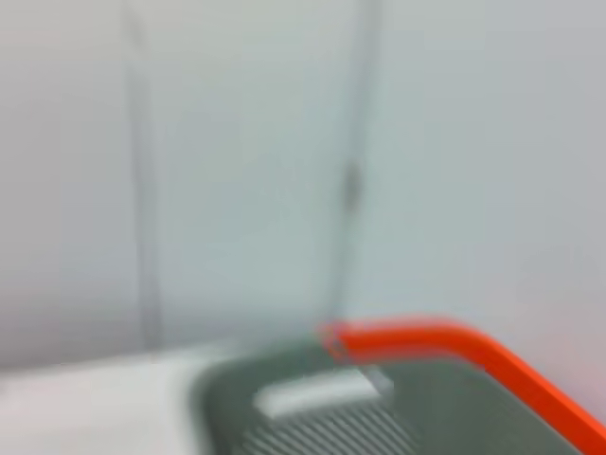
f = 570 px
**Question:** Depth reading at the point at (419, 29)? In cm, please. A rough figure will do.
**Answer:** 63cm

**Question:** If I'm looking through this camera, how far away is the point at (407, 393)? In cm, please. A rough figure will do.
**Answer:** 49cm

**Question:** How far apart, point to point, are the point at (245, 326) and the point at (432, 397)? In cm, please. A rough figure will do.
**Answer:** 34cm

